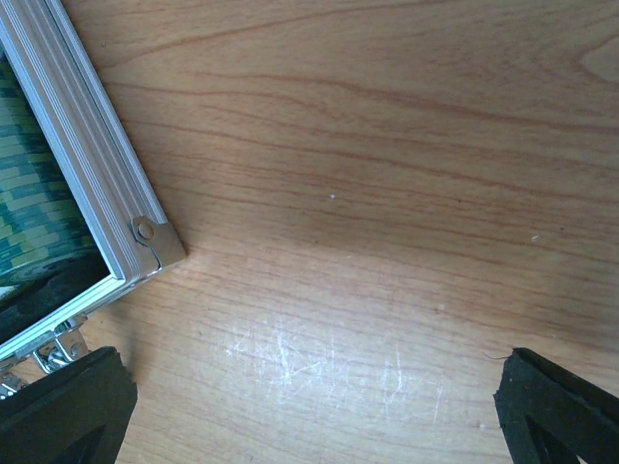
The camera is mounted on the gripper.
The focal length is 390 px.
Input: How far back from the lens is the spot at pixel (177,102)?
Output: 14.1 centimeters
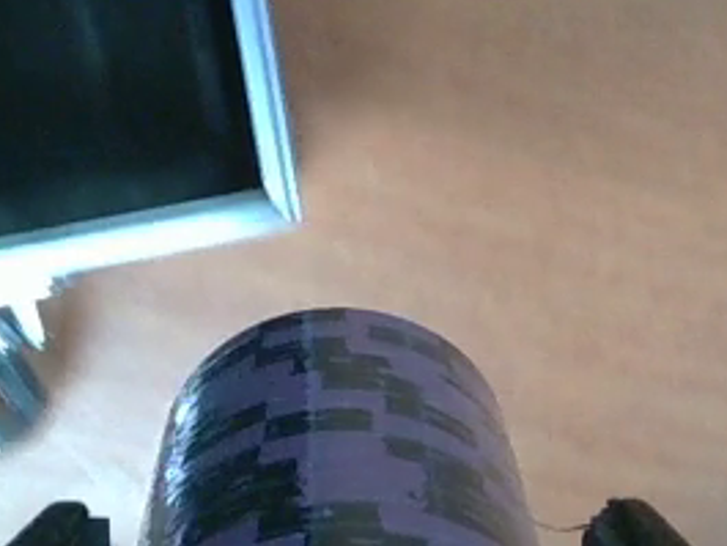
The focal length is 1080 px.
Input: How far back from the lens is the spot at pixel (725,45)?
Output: 20.1 centimeters
